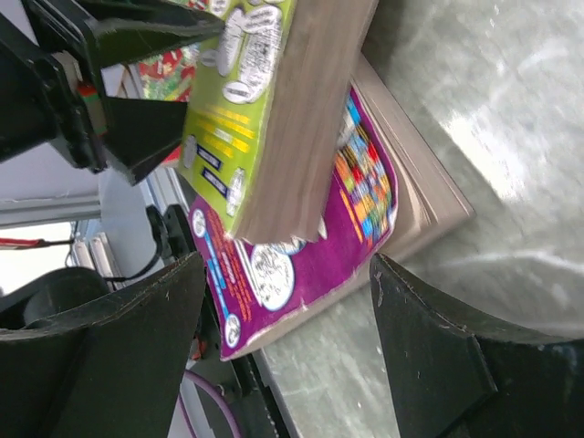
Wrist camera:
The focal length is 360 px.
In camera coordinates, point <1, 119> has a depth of 169 millimeters.
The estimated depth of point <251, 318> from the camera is 240 millimeters.
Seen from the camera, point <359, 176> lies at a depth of 160 millimeters.
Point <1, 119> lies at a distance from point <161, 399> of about 157 millimeters.
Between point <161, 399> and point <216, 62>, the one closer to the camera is point <161, 399>.
